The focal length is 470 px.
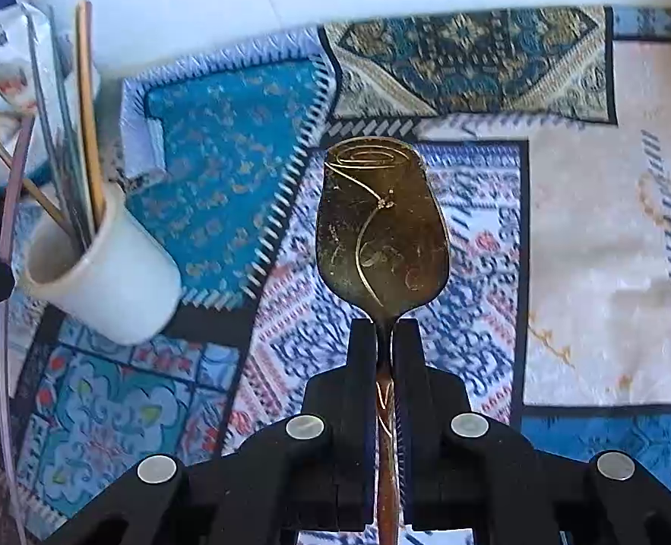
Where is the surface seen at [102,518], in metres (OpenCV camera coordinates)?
(-0.037, 0.039, 0.060)

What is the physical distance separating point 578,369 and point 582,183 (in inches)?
5.19

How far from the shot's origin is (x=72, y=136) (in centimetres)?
27.5

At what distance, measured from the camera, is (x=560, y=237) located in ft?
0.902

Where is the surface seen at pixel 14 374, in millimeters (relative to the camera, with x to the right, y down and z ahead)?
(-300, 103, 357)

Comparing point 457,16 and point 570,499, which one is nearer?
point 570,499

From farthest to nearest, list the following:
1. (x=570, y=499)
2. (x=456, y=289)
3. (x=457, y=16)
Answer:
(x=457, y=16)
(x=456, y=289)
(x=570, y=499)

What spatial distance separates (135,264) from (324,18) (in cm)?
26.1

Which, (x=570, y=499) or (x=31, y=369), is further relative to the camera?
(x=31, y=369)

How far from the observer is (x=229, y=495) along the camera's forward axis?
6.7 cm

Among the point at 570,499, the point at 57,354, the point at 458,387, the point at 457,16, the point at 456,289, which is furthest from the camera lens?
the point at 57,354

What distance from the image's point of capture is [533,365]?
0.242m

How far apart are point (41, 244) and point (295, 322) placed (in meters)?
0.196

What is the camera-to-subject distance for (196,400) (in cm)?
29.7

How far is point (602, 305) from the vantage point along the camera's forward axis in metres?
0.245

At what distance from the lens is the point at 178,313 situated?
33.5 cm

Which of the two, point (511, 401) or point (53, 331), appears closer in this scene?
point (511, 401)

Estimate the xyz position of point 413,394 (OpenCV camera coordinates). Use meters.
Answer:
(0.015, 0.025, 0.091)

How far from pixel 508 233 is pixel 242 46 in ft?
0.945

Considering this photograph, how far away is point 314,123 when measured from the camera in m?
0.393

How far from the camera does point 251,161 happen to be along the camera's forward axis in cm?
39.2

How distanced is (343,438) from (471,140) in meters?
0.297

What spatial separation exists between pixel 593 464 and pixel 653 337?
0.211 metres
